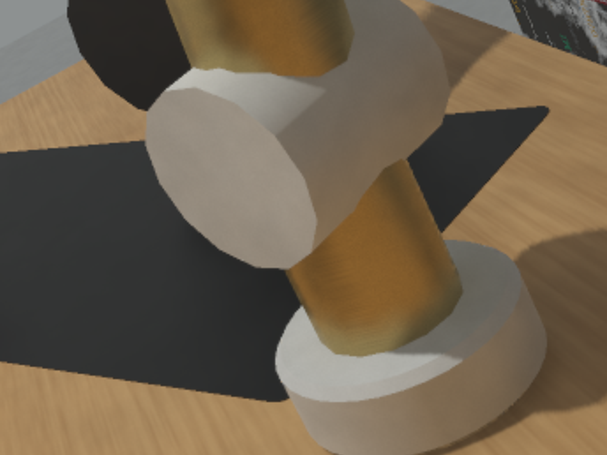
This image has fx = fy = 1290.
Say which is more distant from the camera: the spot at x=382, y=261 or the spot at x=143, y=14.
The spot at x=143, y=14 sits farther back.
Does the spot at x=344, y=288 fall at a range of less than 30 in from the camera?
Yes.
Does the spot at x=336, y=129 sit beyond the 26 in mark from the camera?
No.
